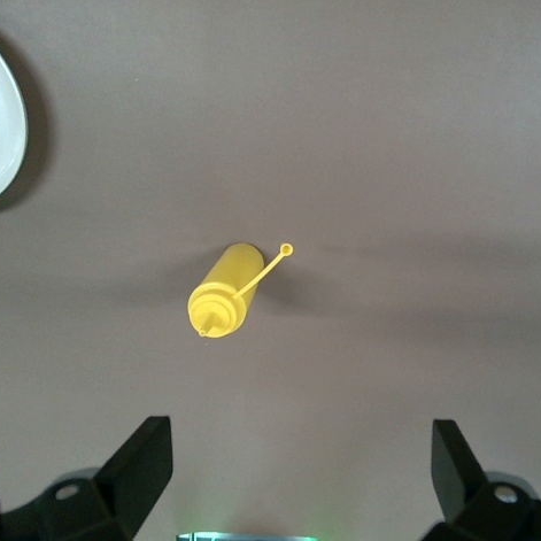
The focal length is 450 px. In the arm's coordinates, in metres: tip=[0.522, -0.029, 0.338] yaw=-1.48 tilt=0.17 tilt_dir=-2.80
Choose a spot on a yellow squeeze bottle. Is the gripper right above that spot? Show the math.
Yellow squeeze bottle: at (221, 300)
Going straight down, the gripper lands at: (308, 237)
Offset right in the picture ≈ -0.070 m
Offset up in the picture ≈ -0.018 m
Picture right, in the arm's axes = (cos(yaw), sin(yaw)) = (cos(-1.48), sin(-1.48)) = (0.091, -0.996)
Picture up, in the arm's axes = (-sin(yaw), cos(yaw)) = (0.996, 0.091)
Move = offset right × picture right + offset up × picture up = -0.070 × (0.091, -0.996) + (-0.018) × (0.996, 0.091) = (-0.024, 0.068) m
Goal = tip + move = (0.522, -0.029) + (-0.024, 0.068) = (0.498, 0.039) m
Length of the move = √((-0.024)² + 0.068²) = 0.072 m
Lined up (within 0.02 m)? 0.072 ≥ 0.02, so no
